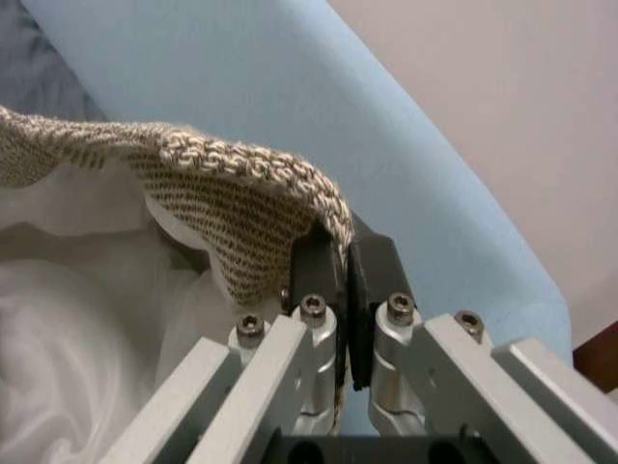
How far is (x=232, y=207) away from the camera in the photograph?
139 mm

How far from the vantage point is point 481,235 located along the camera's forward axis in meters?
0.441

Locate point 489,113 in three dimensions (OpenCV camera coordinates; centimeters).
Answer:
(30.1, -14.8, 51.0)

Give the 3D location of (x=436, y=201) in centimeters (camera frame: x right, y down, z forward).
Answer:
(18.9, -3.5, 45.1)

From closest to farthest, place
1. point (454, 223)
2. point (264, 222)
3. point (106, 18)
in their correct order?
point (264, 222) → point (454, 223) → point (106, 18)

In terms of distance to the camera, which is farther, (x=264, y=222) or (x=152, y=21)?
(x=152, y=21)

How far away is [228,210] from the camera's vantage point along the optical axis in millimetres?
140

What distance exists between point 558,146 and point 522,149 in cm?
4.6

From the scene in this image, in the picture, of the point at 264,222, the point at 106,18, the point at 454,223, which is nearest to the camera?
the point at 264,222

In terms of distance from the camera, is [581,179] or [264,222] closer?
[264,222]

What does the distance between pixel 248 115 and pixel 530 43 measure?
447 mm

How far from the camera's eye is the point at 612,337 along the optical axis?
1.356 ft

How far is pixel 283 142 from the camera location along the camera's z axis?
0.516 metres

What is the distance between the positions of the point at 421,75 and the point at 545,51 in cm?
17.6

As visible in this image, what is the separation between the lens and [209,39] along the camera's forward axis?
1.761 ft

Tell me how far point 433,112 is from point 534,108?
14.8cm

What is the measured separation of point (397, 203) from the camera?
466mm

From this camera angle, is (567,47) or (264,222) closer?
(264,222)

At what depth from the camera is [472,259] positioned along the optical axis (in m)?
0.439

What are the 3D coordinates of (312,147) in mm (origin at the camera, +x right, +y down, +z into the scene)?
(10, -104, 501)

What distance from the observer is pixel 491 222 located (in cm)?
44.8

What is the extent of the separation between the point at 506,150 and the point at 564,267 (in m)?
0.171

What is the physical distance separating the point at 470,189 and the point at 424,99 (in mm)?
161
